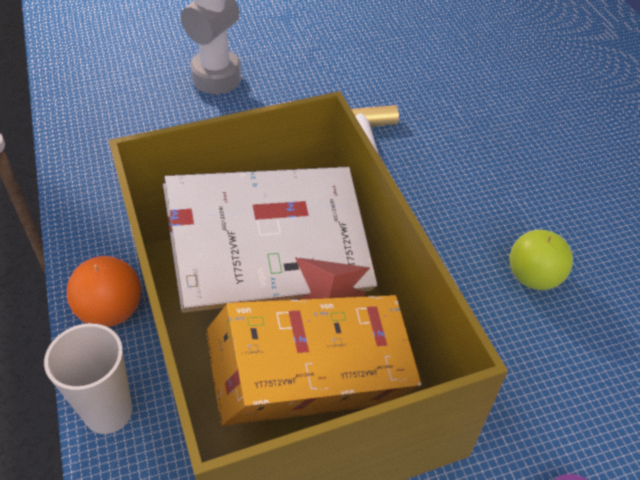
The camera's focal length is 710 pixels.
**please estimate depth for the box at 308,357
[centimetres]**
61.7 centimeters.

**Find the real distance, not the image one, between the book at 261,233 and the box at 308,357. [centimetres]**
15.3 centimeters.

**Compared with the surface at 85,321, is the surface at 408,193 closer to the camera?**
No.

**From the camera's point of view, which is nearer: the cup at 86,366 or the surface at 205,51?**
The cup at 86,366.

